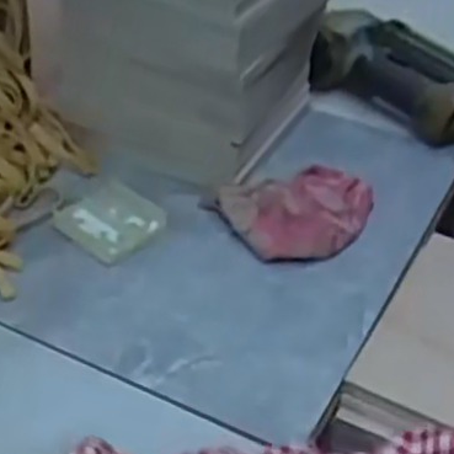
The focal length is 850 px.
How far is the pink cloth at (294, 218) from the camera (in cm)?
70.1
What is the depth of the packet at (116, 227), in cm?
70.1
